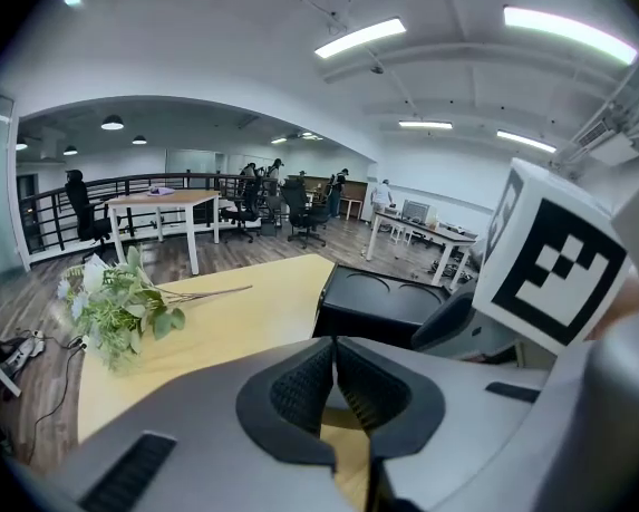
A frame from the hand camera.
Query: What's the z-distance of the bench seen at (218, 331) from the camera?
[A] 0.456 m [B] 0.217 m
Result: [B] 0.217 m
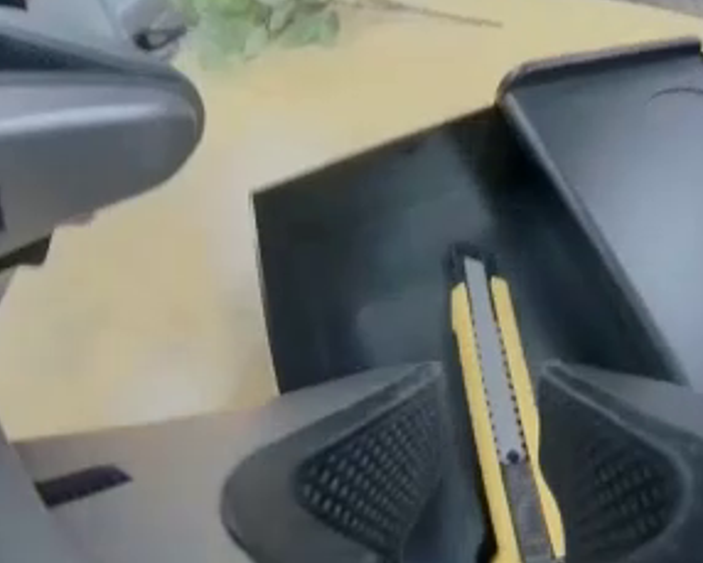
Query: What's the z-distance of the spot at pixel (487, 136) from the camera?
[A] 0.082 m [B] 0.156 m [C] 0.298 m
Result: [B] 0.156 m
